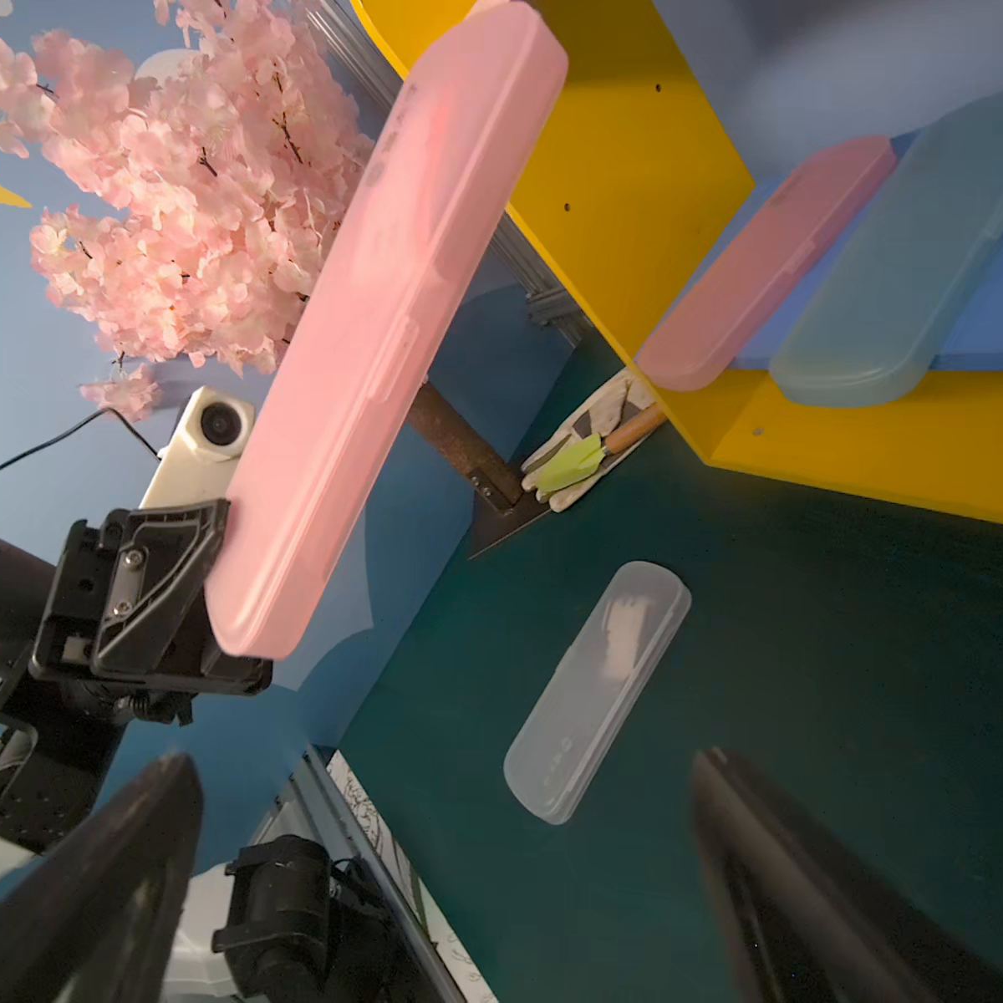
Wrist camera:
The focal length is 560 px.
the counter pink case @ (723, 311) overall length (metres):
0.23
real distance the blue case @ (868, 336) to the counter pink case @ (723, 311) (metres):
0.11
